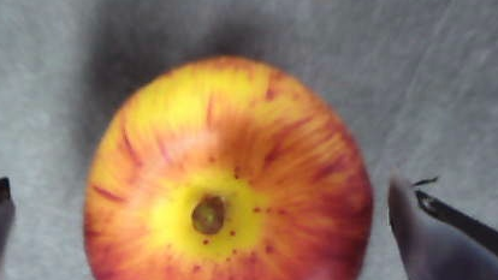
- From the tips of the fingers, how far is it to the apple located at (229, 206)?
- 1.5 centimeters
